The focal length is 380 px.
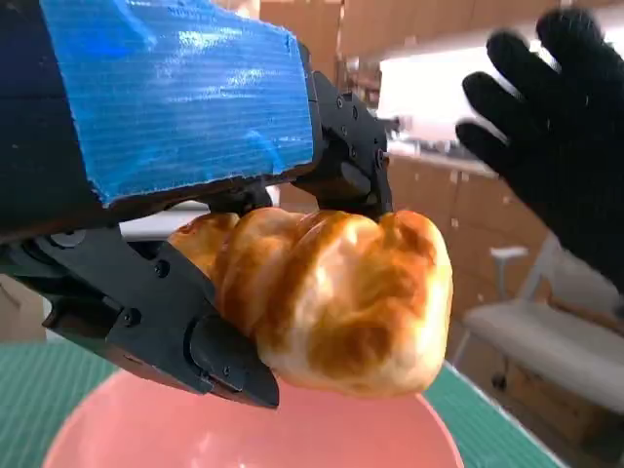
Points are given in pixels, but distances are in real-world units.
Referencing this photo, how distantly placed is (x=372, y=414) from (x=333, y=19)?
3469 mm

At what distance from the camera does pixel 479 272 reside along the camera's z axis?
75.18 inches

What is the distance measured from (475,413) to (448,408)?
0.025m

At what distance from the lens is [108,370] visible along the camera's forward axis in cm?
35.9

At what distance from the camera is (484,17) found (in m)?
1.881

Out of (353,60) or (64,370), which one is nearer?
(64,370)

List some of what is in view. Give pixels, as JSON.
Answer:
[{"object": "roll", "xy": [332, 297]}]

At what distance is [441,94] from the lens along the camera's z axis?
2555mm

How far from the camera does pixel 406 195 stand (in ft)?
7.949

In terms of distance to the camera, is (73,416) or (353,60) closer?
(73,416)

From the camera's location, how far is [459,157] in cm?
217.7

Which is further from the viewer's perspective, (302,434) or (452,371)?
(452,371)

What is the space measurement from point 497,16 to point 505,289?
1334 mm

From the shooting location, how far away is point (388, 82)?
120.32 inches

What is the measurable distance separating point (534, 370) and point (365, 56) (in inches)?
95.81

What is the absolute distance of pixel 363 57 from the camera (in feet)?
9.263

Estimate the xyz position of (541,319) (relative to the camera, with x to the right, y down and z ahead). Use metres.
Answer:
(0.751, 0.270, 1.233)

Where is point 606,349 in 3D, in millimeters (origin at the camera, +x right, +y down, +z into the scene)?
(846, 323, 1082)
